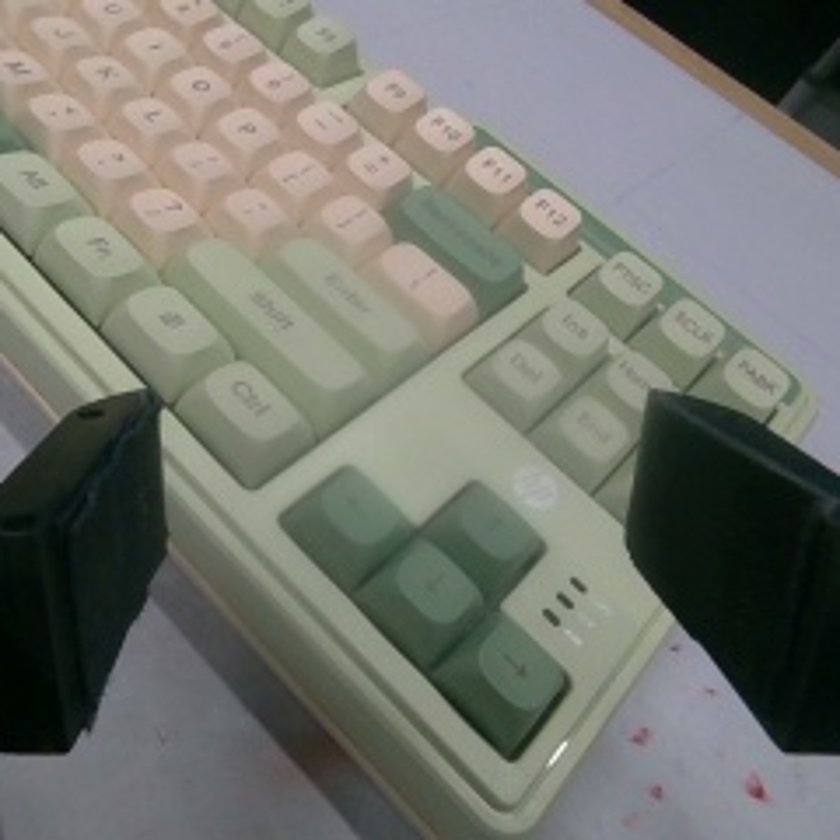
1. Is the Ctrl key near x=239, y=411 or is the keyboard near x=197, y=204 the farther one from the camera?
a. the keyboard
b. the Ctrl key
a. the keyboard
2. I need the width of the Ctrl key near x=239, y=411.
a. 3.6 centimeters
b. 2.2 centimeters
b. 2.2 centimeters
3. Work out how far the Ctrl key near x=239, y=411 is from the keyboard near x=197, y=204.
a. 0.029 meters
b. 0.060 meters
b. 0.060 meters
